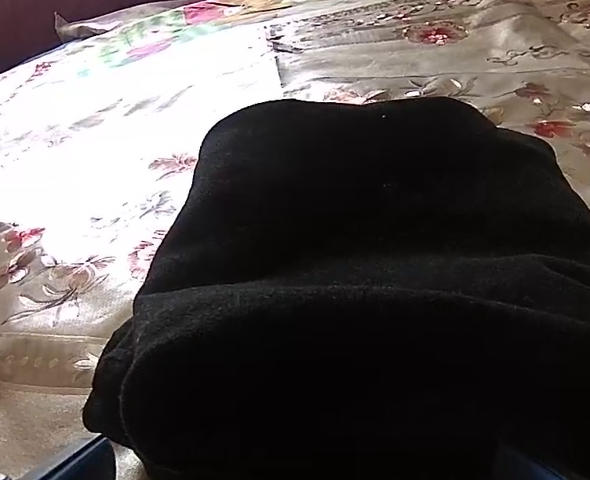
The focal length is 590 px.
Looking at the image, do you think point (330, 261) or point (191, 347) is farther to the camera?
point (330, 261)

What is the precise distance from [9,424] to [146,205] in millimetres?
205

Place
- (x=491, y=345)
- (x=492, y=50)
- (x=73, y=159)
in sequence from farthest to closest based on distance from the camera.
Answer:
(x=492, y=50)
(x=73, y=159)
(x=491, y=345)

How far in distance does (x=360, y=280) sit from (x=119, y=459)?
123mm

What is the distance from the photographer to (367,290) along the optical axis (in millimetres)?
143

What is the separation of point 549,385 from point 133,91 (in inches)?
26.68

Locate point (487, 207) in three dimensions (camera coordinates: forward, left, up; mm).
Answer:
(253, -86, 16)

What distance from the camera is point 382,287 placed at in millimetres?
144

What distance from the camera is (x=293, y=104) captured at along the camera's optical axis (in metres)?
0.287

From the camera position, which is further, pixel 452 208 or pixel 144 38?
pixel 144 38

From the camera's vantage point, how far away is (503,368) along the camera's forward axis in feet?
0.460

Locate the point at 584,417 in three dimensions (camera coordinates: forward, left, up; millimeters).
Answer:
(138, -78, -46)

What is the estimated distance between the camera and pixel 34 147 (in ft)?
2.004

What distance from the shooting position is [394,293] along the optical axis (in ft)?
0.467

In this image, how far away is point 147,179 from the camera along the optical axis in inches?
18.41

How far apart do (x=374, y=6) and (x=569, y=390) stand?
0.808m

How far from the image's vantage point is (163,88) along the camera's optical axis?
68.8 centimetres

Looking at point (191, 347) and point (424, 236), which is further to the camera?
point (424, 236)

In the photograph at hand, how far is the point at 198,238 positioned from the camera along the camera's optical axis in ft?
0.745

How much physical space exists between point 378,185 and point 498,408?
13.6cm

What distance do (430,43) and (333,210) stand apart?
511mm

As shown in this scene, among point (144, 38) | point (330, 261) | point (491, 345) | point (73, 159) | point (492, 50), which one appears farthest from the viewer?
point (144, 38)

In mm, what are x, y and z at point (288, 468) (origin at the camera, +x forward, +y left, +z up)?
(156, 2, -64)
